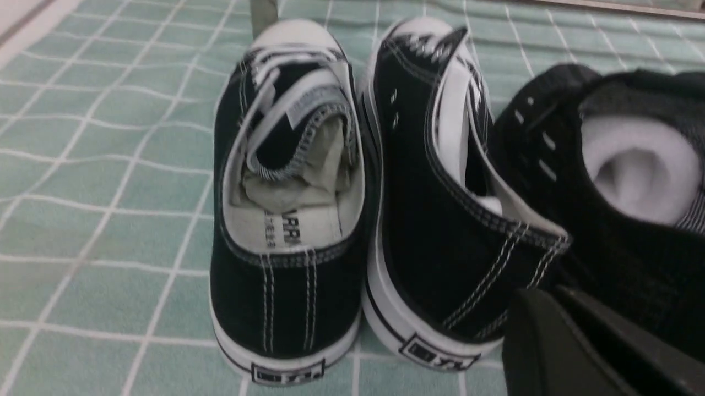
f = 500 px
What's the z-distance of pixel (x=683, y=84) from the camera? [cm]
22.9

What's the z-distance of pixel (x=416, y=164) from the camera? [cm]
21.1

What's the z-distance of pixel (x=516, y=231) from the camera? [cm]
17.1

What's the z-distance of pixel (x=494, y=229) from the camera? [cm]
17.4

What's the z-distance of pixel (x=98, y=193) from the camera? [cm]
30.8

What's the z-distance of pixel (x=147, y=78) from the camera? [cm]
40.4

